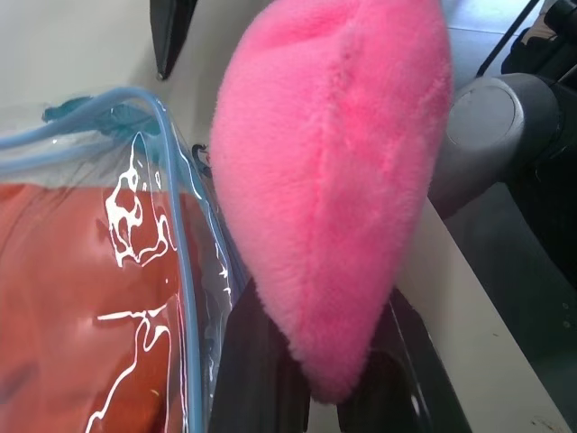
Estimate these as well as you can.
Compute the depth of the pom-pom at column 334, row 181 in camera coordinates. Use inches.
Around 2.2in.
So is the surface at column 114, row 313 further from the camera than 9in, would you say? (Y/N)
N.
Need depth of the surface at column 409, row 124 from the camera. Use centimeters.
Around 6.3cm.
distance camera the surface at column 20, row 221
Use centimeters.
Around 15.0cm.
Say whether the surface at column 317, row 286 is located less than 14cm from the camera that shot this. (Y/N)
Y.
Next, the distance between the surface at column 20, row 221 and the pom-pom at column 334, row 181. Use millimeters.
Around 154mm.
